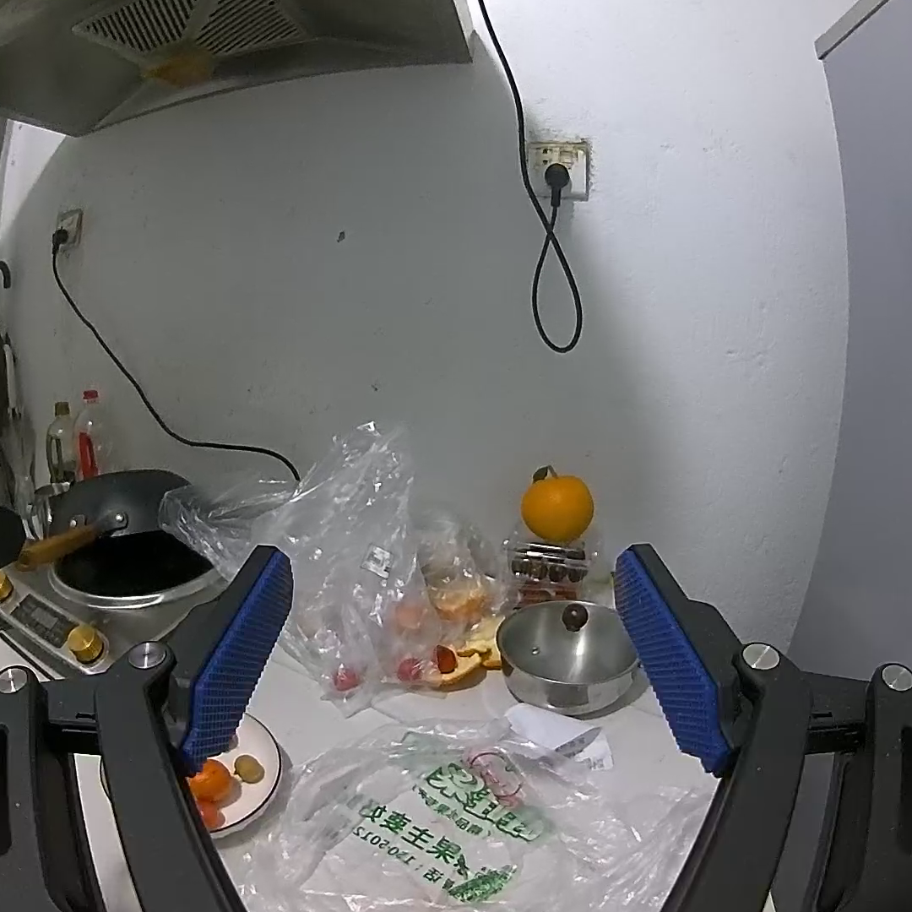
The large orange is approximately 0.096 meters in width.
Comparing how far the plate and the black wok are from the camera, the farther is the black wok.
